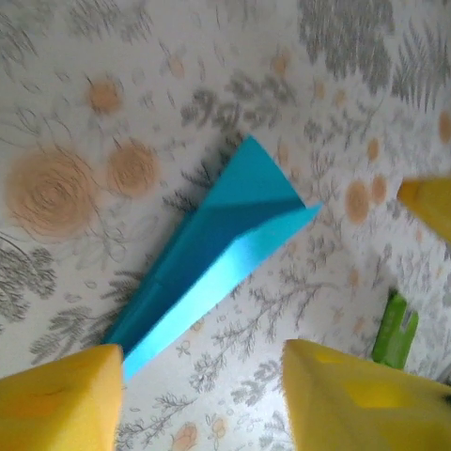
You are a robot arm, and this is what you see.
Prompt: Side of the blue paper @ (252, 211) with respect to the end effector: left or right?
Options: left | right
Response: right

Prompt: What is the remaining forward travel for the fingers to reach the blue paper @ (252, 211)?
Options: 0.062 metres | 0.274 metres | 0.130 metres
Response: 0.130 metres

